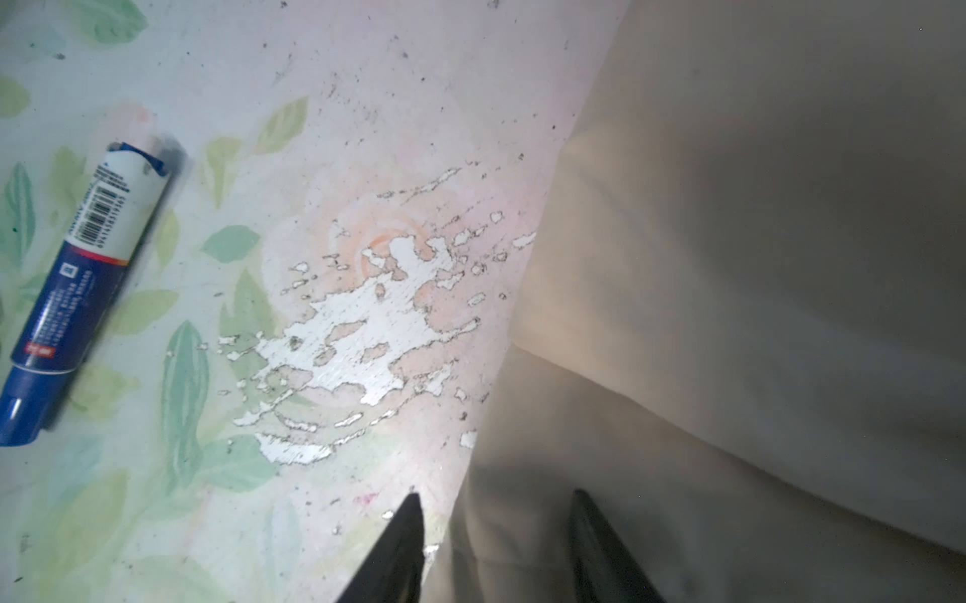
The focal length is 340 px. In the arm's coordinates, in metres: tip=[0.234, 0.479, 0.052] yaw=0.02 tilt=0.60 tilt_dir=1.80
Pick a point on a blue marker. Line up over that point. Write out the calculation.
Blue marker: at (129, 181)
Spot straight below the gripper: (499, 467)
Offset right in the image ≈ -0.150 m
Offset up in the image ≈ 0.107 m
Image right, in the arm's axes = (cos(yaw), sin(yaw)) = (cos(0.02), sin(0.02)) = (1.000, 0.020)
Image up, in the arm's axes = (-sin(yaw), cos(yaw)) = (-0.020, 1.000)
Move = offset right × image right + offset up × image up = -0.150 × (1.000, 0.020) + 0.107 × (-0.020, 1.000) = (-0.152, 0.104) m
Target = tip + move = (0.234, 0.479) + (-0.152, 0.104) = (0.082, 0.583) m
Distance to move = √((-0.152)² + 0.104²) = 0.184 m
Lined up to begin with (within 0.02 m)? 0.184 ≥ 0.02, so no
